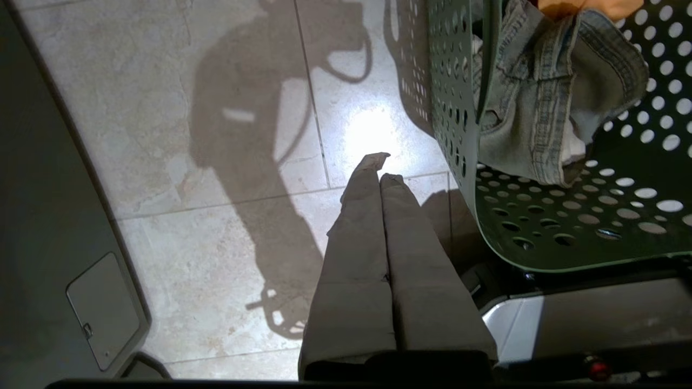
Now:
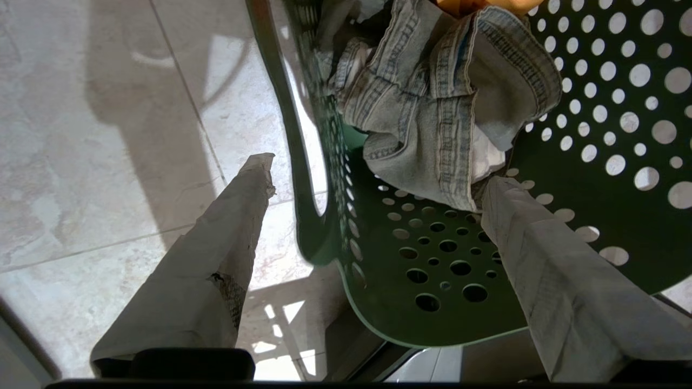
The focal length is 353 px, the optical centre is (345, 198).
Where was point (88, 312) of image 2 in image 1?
[187, 265]
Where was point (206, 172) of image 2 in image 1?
[309, 148]
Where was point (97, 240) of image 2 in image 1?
[209, 199]
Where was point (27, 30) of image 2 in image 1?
[199, 22]
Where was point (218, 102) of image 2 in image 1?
[331, 88]
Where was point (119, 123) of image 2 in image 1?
[249, 99]
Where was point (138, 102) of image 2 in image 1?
[268, 84]
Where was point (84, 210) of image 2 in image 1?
[205, 171]
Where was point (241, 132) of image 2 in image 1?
[347, 117]
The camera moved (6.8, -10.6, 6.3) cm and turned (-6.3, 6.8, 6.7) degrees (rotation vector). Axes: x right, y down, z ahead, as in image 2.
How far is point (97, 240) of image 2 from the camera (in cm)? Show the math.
Same point in image 1: (209, 199)
Lens distortion: small
Without the rotation = (209, 199) rotated by (6.3, -6.8, -6.7) degrees = (157, 178)
Parallax in y = 178 - 240 = -62 px
Pixels from centre = 178 - 198 = -20 px
Depth = (focal length · move down - pixels from centre · move ahead) / parallax = (353 · (-10.6) - (-20) · 6.3) / (-62) = (-3741.8 - (-126)) / (-62) = -3615.8 / (-62) = 58.3 cm
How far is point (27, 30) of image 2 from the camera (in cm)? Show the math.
Same point in image 1: (199, 22)
Lens distortion: small
Without the rotation = (199, 22) rotated by (6.3, -6.8, -6.7) degrees = (110, -19)
Parallax in x = 110 - 27 = 83 px
Pixels from centre = 110 - 345 = -235 px
Depth = (focal length · move right - pixels from centre · move ahead) / parallax = (353 · 6.8 - (-235) · 6.3) / 83 = (2400.4 - (-1480.5)) / 83 = 3880.9 / 83 = 46.8 cm
